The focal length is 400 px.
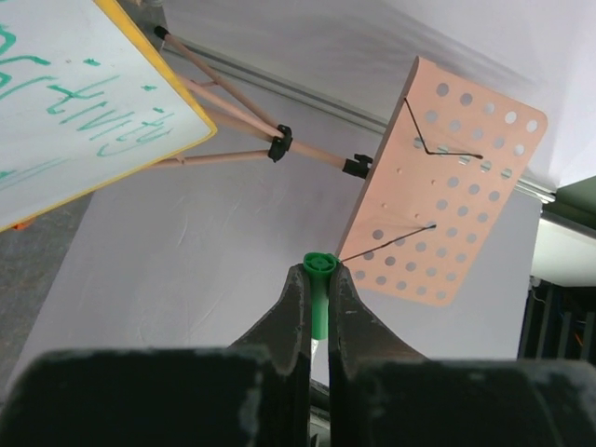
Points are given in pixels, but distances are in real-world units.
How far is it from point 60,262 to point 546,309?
2.468 metres

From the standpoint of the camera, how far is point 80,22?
0.524ft

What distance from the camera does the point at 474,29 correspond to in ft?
1.894

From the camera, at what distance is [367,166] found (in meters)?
0.698

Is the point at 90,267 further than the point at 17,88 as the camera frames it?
Yes

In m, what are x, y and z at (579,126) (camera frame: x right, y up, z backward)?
(0.515, 0.178, -0.697)

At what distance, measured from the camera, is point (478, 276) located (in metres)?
0.886

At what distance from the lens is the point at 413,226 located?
0.696 metres

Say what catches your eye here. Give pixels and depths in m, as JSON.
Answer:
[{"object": "green cap", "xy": [320, 269], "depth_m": 0.135}]

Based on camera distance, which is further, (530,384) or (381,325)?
(381,325)

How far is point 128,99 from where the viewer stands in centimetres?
24.5

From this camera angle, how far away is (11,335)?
0.638m

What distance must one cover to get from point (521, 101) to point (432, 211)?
10.06 inches

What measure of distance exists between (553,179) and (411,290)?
47.3cm

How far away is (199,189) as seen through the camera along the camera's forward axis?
2.654ft

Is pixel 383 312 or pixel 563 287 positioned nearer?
pixel 383 312

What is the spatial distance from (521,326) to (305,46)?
0.762m

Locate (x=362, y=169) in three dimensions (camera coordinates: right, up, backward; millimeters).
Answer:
(113, 94, -692)
